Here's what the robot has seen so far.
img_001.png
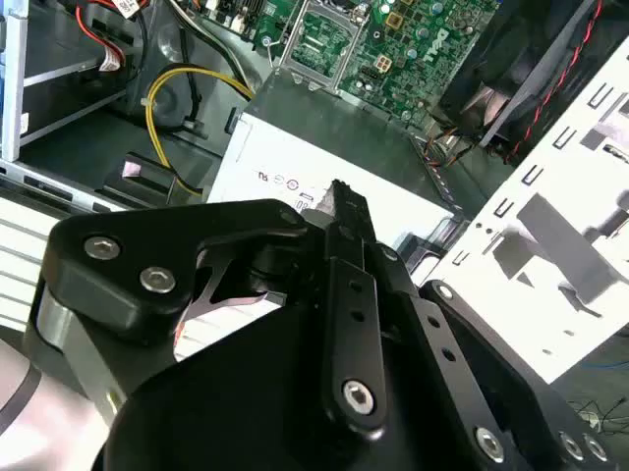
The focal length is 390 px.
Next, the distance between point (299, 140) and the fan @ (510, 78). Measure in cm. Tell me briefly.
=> The distance from point (299, 140) to the fan @ (510, 78) is 12.1 centimetres.
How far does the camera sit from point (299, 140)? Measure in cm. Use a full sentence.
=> The distance from the camera to point (299, 140) comes out to 20.8 centimetres.
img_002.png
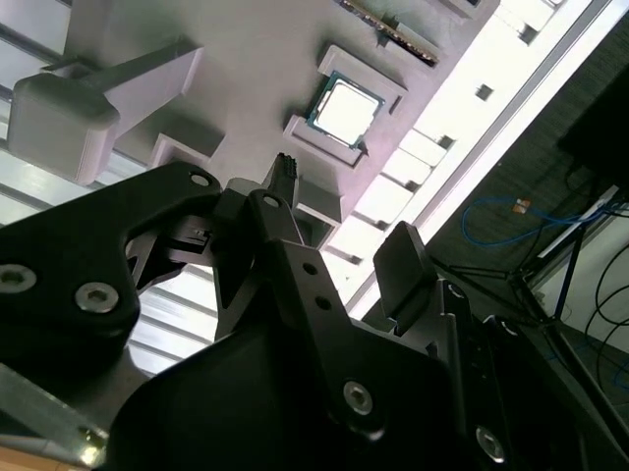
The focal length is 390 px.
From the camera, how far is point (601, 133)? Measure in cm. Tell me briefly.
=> The depth of point (601, 133) is 108.4 centimetres.
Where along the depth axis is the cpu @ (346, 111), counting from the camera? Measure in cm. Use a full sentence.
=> In this image, the depth of the cpu @ (346, 111) is roughly 24.6 centimetres.
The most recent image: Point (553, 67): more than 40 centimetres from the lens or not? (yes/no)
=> No.
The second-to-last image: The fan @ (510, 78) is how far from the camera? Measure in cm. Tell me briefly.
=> The fan @ (510, 78) sits 21.2 centimetres from the camera.
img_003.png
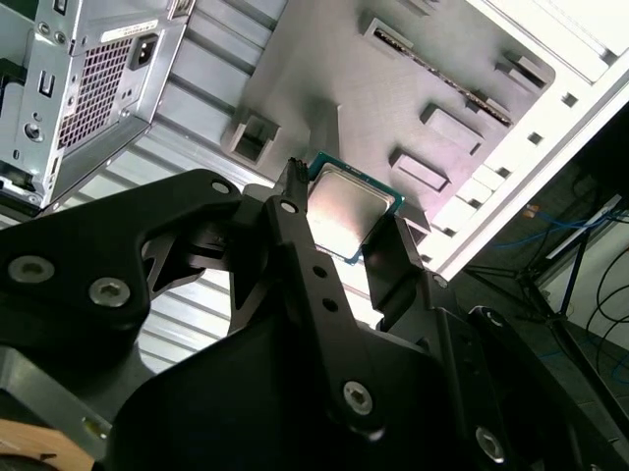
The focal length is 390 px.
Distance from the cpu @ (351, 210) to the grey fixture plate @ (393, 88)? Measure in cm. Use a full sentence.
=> The direct distance between the grey fixture plate @ (393, 88) and the cpu @ (351, 210) works out to 21.3 centimetres.
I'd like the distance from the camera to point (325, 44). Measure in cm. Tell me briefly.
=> Point (325, 44) is at a depth of 31.1 centimetres.
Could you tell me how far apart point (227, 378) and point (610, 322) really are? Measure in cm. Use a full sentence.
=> Measured in 3D, the distance from point (227, 378) to point (610, 322) is 179.8 centimetres.
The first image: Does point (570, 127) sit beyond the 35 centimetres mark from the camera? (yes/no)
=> No.
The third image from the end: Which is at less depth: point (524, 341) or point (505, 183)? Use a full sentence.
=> The nearer to the camera, of point (524, 341) and point (505, 183), is point (505, 183).
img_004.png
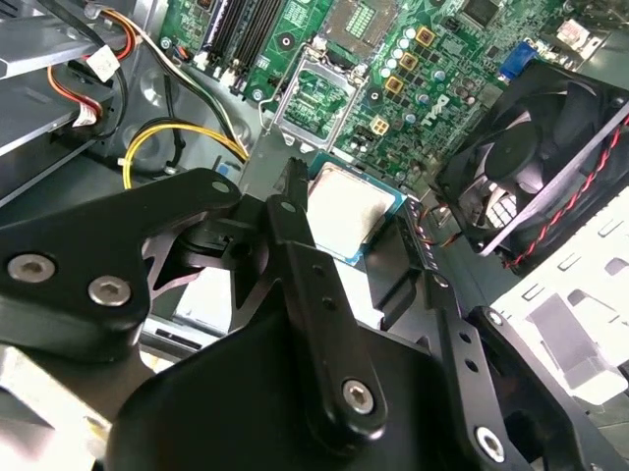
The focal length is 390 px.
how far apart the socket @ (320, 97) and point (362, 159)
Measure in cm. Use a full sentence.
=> The distance separating the socket @ (320, 97) and point (362, 159) is roughly 6.0 centimetres.
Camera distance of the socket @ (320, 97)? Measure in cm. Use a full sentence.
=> The socket @ (320, 97) has a depth from the camera of 29.3 centimetres.
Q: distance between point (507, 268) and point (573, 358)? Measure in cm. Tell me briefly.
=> The distance of point (507, 268) from point (573, 358) is about 14.4 centimetres.
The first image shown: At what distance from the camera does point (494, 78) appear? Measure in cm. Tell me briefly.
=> The camera sees point (494, 78) at a depth of 22.0 centimetres.
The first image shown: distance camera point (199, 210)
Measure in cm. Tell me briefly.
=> The camera sees point (199, 210) at a depth of 10.2 centimetres.
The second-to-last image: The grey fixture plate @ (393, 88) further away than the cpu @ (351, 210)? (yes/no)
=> Yes.
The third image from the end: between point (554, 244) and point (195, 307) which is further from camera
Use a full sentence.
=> Between point (554, 244) and point (195, 307), the more distant from the lens is point (554, 244).
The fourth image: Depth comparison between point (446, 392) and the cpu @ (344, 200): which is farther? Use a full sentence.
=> Comparing the cpu @ (344, 200) and point (446, 392), the more distant object is the cpu @ (344, 200).
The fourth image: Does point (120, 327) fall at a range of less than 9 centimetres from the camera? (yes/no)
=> Yes.
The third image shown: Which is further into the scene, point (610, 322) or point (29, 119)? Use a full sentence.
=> Between point (610, 322) and point (29, 119), the more distant from the lens is point (610, 322).
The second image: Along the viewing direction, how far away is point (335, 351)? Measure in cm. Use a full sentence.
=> The distance from the camera to point (335, 351) comes out to 7.2 centimetres.
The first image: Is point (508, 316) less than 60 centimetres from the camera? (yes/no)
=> Yes.
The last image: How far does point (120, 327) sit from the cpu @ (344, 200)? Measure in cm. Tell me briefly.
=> Straight-line distance, the cpu @ (344, 200) to point (120, 327): 10.2 centimetres.
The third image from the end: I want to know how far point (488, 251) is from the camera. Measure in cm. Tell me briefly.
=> The camera depth at point (488, 251) is 136.2 centimetres.
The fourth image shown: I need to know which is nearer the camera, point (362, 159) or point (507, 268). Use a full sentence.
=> The nearer to the camera, of point (362, 159) and point (507, 268), is point (507, 268).
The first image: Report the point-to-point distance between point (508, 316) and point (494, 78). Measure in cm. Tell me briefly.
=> Straight-line distance, point (508, 316) to point (494, 78): 35.3 centimetres.
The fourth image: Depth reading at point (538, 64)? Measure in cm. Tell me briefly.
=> Along the camera's viewing axis, point (538, 64) is 21.9 centimetres out.
